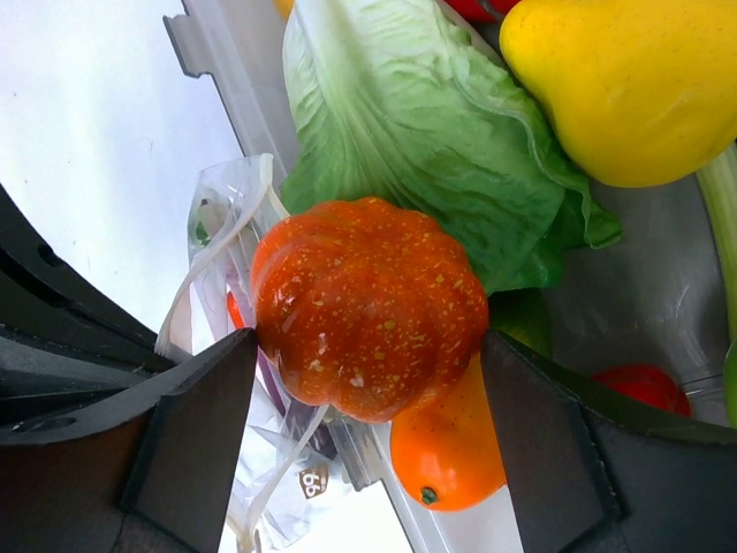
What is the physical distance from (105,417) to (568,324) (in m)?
0.216

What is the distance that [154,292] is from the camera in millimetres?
408

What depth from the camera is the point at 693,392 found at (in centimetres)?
21.3

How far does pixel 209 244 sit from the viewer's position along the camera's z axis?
172 mm

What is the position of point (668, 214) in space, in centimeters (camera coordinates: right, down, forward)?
(13.8, -3.1, 20.9)

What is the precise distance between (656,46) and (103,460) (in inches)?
6.40

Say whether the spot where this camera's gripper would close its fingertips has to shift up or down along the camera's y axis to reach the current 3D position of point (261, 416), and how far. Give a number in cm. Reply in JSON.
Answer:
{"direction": "down", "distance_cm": 3.8}

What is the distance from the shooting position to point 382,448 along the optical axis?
20.4cm

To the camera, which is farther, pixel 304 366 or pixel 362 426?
pixel 362 426

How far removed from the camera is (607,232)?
17.8 cm

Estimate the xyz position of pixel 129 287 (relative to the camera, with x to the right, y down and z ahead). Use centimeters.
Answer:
(-23.2, 0.6, 42.6)

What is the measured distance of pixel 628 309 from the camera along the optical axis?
0.733ft

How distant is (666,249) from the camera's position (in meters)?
0.212

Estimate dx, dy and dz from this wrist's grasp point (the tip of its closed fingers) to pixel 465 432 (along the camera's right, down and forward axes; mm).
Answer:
(35, 35, 13)

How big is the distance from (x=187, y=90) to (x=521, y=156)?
303mm

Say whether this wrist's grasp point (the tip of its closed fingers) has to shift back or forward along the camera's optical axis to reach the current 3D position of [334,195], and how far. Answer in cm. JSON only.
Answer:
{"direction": "forward", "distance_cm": 3.2}

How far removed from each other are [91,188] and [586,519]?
0.494 m

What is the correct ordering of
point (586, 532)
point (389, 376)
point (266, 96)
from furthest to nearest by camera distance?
1. point (266, 96)
2. point (389, 376)
3. point (586, 532)

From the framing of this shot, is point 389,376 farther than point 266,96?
No

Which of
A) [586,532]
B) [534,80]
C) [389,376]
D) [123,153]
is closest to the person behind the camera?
[586,532]

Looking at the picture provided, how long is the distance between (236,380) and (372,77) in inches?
4.80

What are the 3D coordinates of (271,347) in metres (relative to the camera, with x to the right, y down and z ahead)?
(-0.031, 0.020, 0.136)

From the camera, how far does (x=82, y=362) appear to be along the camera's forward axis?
0.132m

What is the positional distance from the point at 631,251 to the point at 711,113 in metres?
0.100

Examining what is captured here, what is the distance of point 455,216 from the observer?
0.531 feet

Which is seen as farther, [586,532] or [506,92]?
[506,92]

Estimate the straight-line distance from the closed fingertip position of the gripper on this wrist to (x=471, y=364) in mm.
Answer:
40
